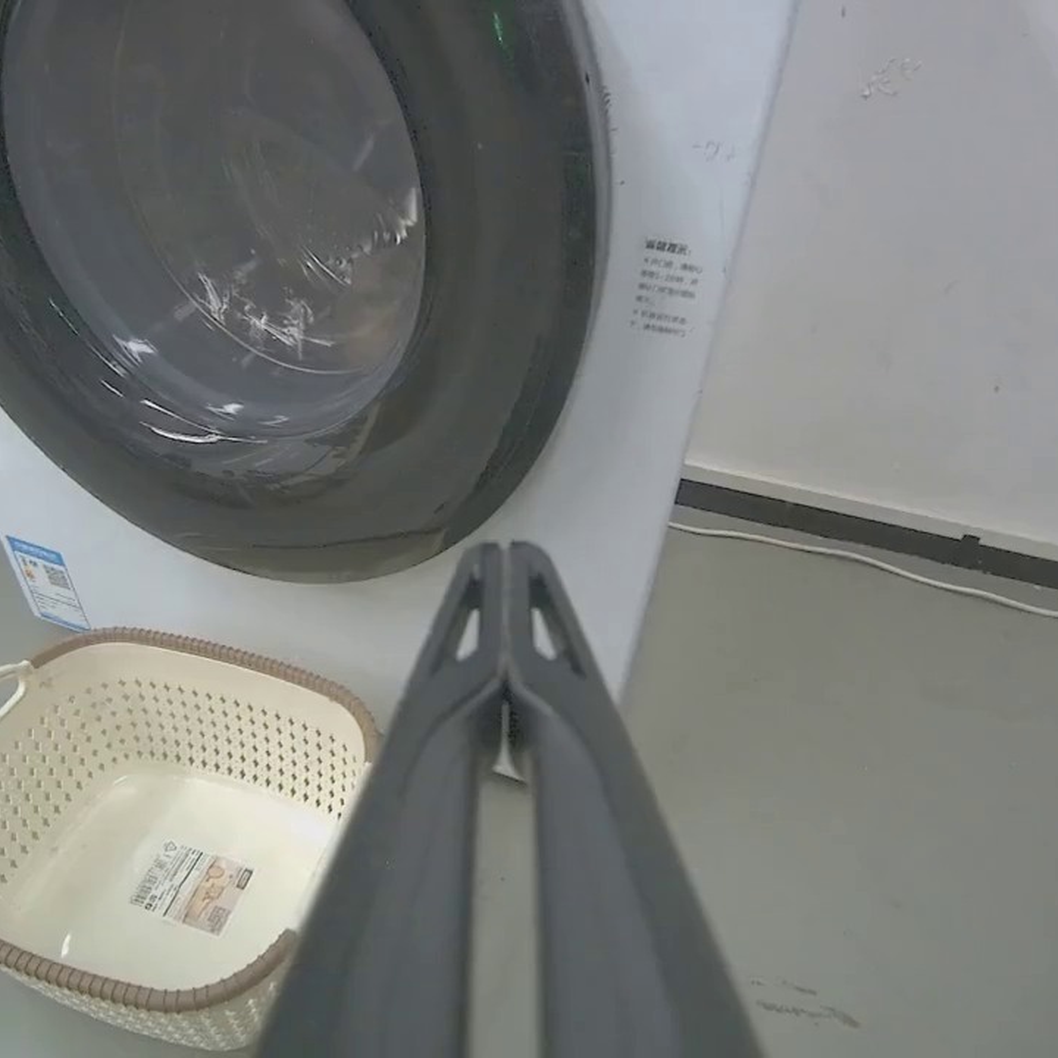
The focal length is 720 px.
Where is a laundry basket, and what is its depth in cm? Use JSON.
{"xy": [109, 847], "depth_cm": 58.8}
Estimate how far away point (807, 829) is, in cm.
64.4
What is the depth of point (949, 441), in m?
0.87
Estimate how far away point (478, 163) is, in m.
0.33
